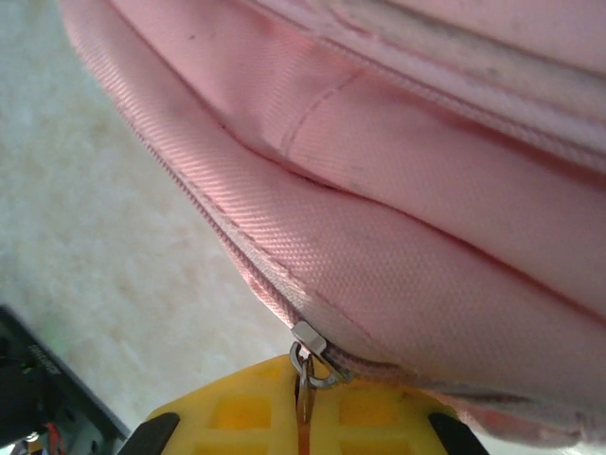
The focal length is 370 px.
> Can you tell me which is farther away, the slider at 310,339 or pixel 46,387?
pixel 46,387
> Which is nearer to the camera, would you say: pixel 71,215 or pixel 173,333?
pixel 173,333
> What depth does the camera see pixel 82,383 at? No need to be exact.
29 centimetres
